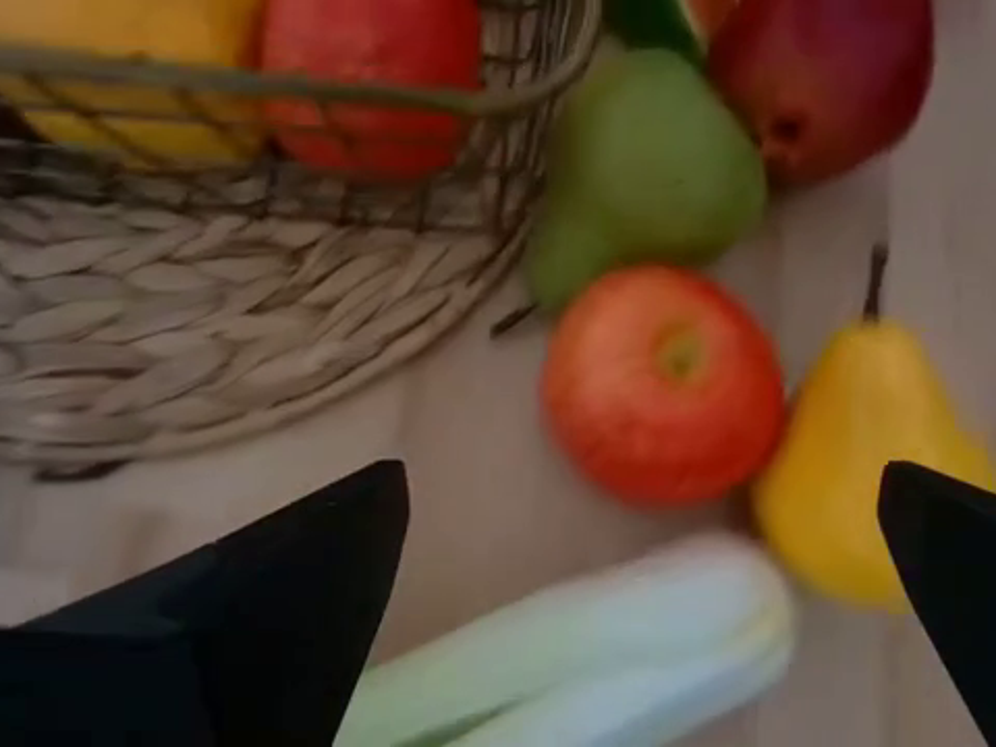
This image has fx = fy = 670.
> Which direction of camera yaw, left or right, would bring the red-orange apple located at (665,382) closer to the middle of the image?
Right.
> If you stood where the camera is, facing the same way, which way, left or right, would you turn your head to look straight at the red-orange apple located at (665,382)?
Right.
